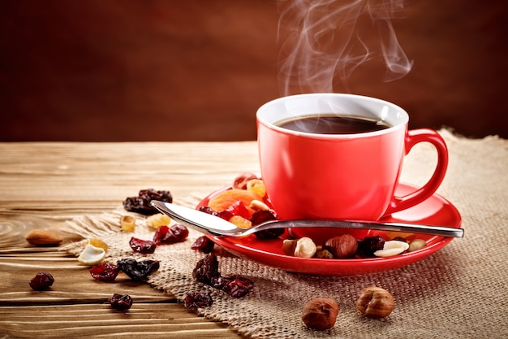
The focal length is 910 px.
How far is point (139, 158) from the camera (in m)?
0.683
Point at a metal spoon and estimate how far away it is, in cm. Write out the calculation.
Pixel: (231, 229)
Edge pixels: (151, 202), (462, 232)
Apparent span = √((462 - 151)² + (232 - 202)²) = 312 px
True span ≈ 16.9 cm
Distance from the camera = focal length · true span / apparent span = 910 · 16.9 / 312 = 49.3 cm
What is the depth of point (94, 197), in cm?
59.7
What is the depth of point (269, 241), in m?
0.506
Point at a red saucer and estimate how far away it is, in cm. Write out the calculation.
Pixel: (348, 267)
Edge pixels: (219, 245), (460, 223)
Apparent span = √((460 - 219)² + (245 - 223)²) = 242 px
True span ≈ 12.6 cm
Distance from the camera = focal length · true span / apparent span = 910 · 12.6 / 242 = 47.4 cm
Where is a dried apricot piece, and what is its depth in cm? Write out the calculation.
Pixel: (232, 199)
Edge pixels: (208, 203), (261, 197)
Apparent span = √((261 - 208)² + (203 - 197)²) = 53 px
True span ≈ 3.2 cm
Distance from the camera = focal length · true span / apparent span = 910 · 3.2 / 53 = 54.9 cm
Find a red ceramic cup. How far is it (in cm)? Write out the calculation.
Pixel: (339, 158)
Edge pixels: (260, 152), (445, 168)
Apparent span = √((445 - 260)² + (168 - 152)²) = 186 px
True span ≈ 10.2 cm
Distance from the camera = focal length · true span / apparent span = 910 · 10.2 / 186 = 49.9 cm
